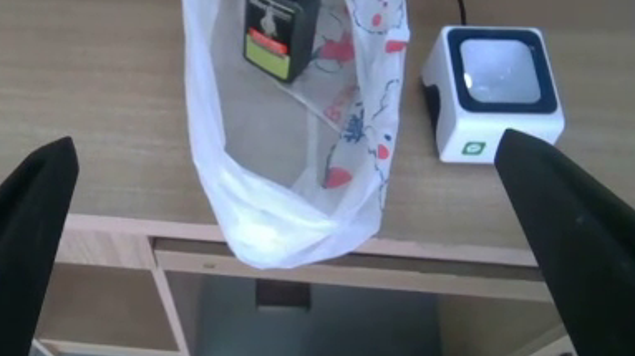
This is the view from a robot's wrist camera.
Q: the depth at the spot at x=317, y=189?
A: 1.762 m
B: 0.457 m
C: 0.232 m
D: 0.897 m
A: B: 0.457 m
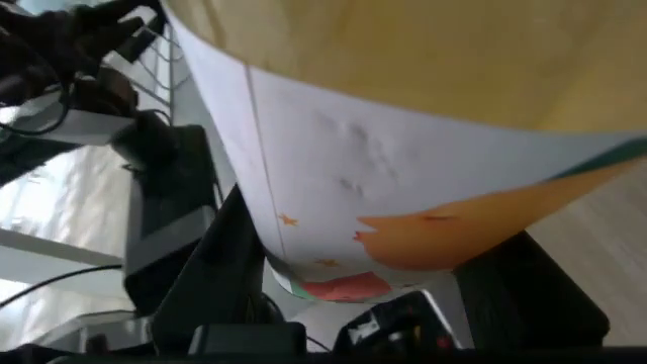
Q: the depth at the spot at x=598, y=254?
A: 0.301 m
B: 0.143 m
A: A: 0.301 m
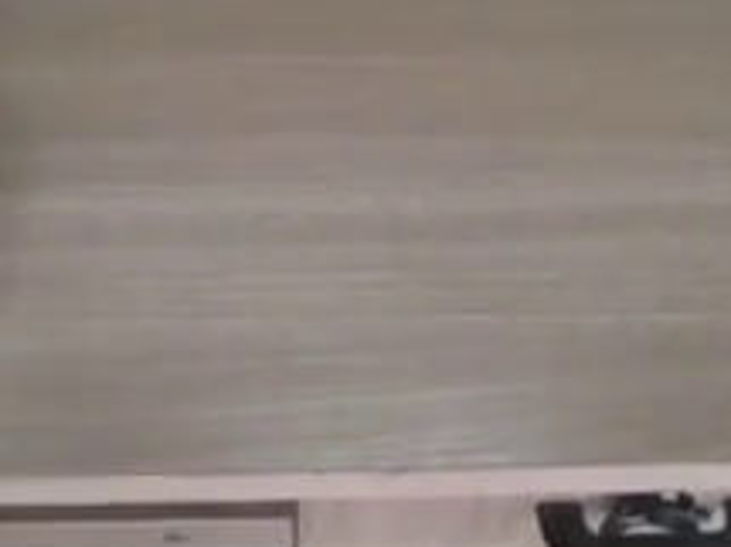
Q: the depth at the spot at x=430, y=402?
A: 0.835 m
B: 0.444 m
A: B: 0.444 m
